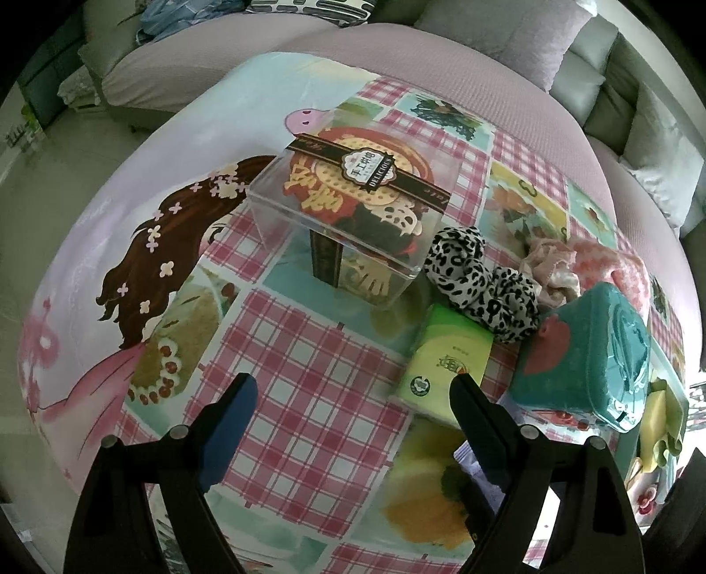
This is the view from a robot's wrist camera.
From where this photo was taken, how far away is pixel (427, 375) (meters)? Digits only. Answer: 0.137
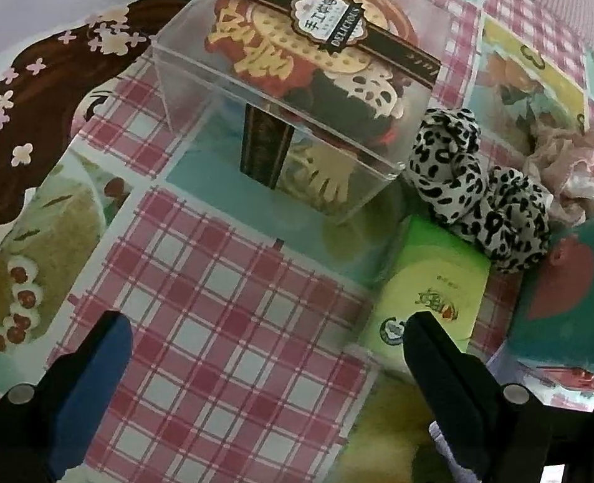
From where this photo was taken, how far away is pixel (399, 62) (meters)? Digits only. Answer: 0.126
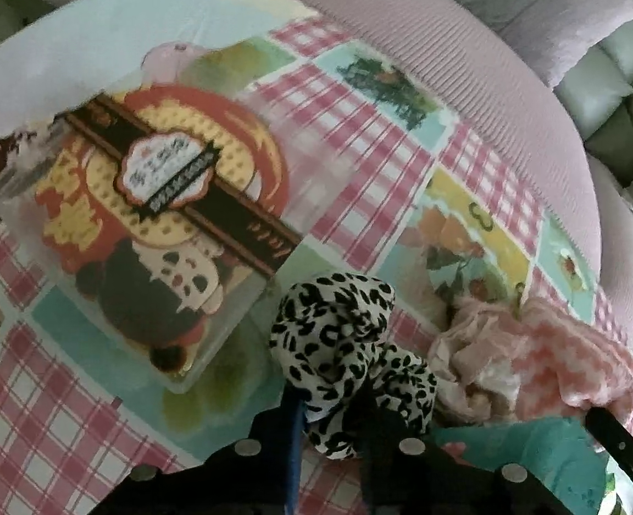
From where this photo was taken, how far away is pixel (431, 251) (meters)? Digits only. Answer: 0.200
